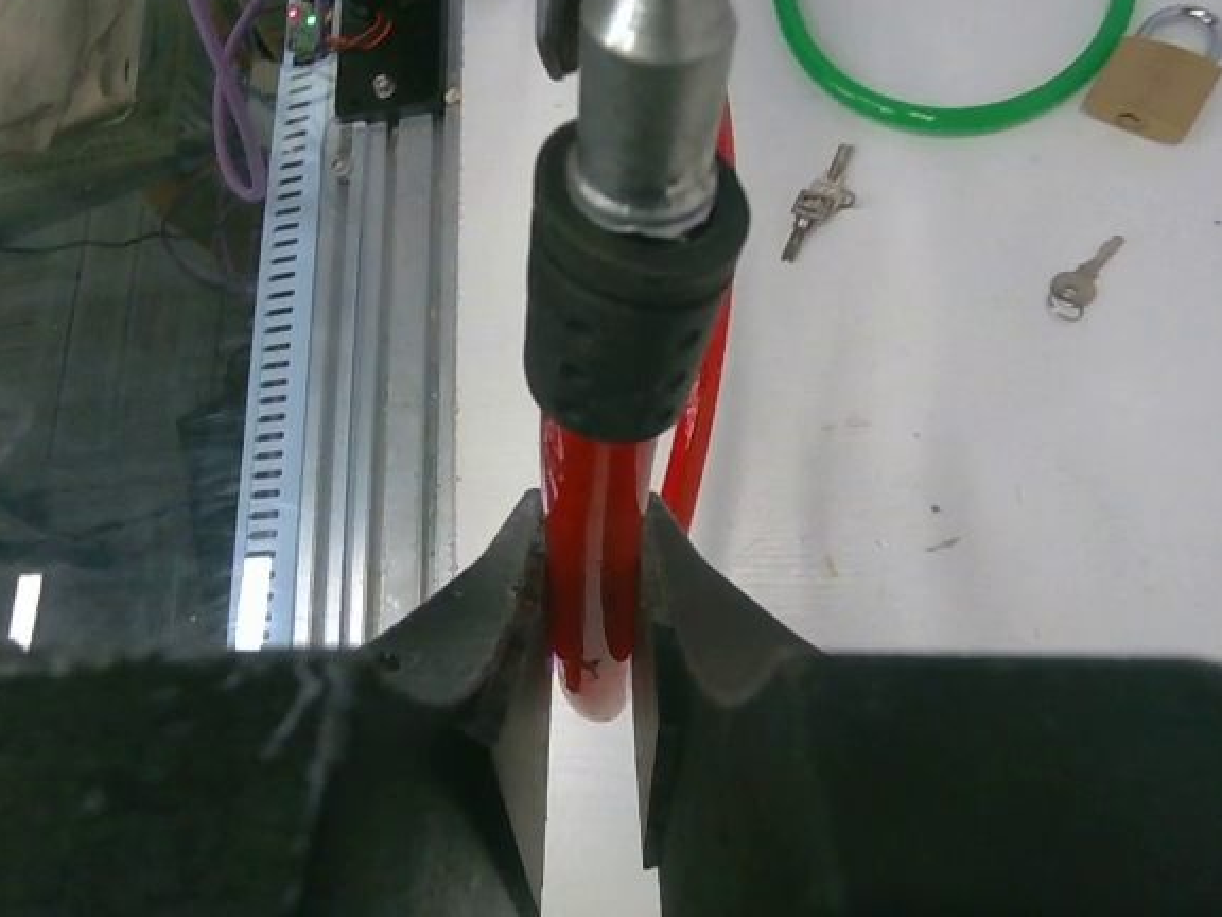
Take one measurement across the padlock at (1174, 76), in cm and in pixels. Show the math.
Physical size: about 4.7 cm
Edge pixels: (1120, 45), (1208, 96)
Size in pixels = sqrt((1208 - 1120)^2 + (96 - 45)^2) = 102 px
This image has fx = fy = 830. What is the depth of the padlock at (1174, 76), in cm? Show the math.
Depth = focal length * physical size / size in pixels = 830 * 4.7 / 102 = 38.2 cm
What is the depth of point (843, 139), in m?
0.435
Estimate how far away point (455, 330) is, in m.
0.454
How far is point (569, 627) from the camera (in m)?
0.121
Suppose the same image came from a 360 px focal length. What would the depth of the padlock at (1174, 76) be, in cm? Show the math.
Depth = focal length * physical size / size in pixels = 360 * 4.7 / 102 = 16.6 cm
